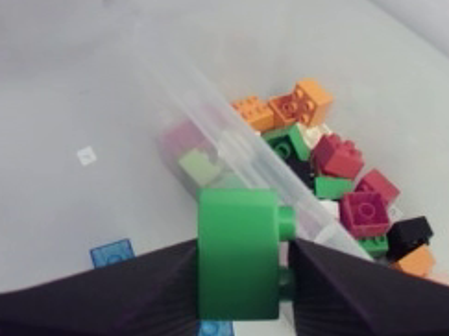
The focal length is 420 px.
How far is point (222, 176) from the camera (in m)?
0.245
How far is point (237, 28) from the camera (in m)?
0.342
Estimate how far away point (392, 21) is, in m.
0.289
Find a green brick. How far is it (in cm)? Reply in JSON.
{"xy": [239, 250], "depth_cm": 9.9}
